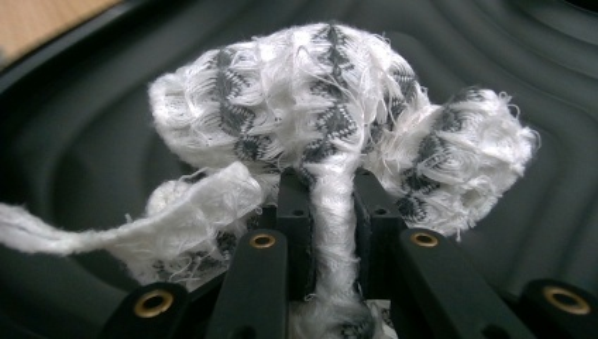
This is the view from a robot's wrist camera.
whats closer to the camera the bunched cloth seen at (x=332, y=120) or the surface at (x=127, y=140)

Going with the bunched cloth seen at (x=332, y=120).

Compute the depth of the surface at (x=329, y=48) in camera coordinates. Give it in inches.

Roughly 3.7 inches.

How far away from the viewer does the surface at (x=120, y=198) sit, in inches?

8.5 inches, roughly.

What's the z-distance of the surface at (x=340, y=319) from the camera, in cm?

Estimated at 8.0 centimeters.

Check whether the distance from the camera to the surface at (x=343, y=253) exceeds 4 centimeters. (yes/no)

Yes

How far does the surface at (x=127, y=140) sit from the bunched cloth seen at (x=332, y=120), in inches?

It's about 8.0 inches.

